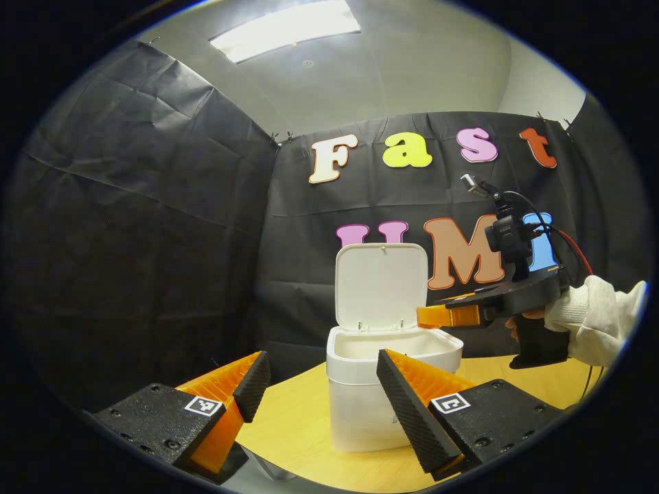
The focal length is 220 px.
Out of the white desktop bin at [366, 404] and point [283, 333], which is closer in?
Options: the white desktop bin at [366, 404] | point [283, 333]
the white desktop bin at [366, 404]

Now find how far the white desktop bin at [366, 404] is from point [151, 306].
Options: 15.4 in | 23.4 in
23.4 in

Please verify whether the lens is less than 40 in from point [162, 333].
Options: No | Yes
Yes

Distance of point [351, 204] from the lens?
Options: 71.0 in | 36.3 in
36.3 in

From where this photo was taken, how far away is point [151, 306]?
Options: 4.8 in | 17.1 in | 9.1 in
17.1 in

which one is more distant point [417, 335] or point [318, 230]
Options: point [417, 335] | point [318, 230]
point [318, 230]

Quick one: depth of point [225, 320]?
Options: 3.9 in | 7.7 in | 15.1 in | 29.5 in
29.5 in

